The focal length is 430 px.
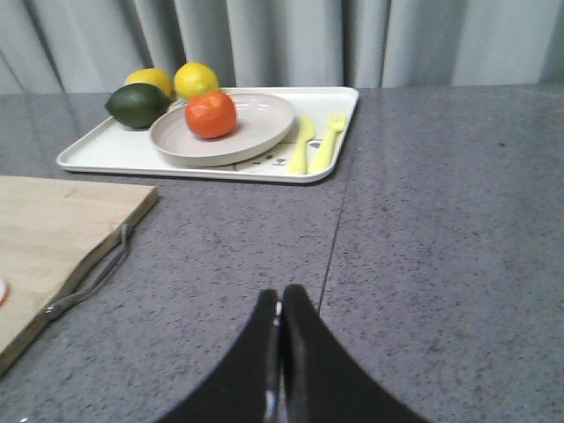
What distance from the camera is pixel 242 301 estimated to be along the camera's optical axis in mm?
355

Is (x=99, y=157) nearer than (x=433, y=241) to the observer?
No

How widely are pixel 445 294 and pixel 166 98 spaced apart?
1.622ft

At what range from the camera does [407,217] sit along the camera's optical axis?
1.386 feet

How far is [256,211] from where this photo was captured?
1.504ft

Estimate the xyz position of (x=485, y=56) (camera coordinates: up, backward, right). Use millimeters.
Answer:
(217, -659, 310)

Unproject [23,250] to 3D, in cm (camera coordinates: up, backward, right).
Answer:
(-4.7, -41.9, -24.5)

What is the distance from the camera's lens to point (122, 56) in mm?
783

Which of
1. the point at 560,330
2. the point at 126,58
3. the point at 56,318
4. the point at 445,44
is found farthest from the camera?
the point at 126,58

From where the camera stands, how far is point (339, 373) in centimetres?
7.4

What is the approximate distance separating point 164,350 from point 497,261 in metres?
0.28

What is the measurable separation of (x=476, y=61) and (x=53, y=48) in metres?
0.74

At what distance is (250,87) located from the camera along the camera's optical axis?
0.72 m

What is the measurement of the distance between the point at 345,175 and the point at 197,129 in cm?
21.1

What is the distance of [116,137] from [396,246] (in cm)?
45.2

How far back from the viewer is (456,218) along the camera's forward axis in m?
0.41

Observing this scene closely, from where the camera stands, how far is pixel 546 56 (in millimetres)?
632

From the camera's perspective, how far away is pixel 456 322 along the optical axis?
316 millimetres

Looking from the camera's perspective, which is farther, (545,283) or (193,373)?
(545,283)

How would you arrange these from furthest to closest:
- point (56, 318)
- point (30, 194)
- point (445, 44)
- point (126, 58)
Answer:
point (126, 58) > point (445, 44) > point (30, 194) > point (56, 318)

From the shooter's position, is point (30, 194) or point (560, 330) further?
point (30, 194)

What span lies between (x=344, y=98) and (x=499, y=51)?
23.5 centimetres

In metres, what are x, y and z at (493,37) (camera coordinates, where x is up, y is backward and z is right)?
(0.239, -0.639, 0.313)
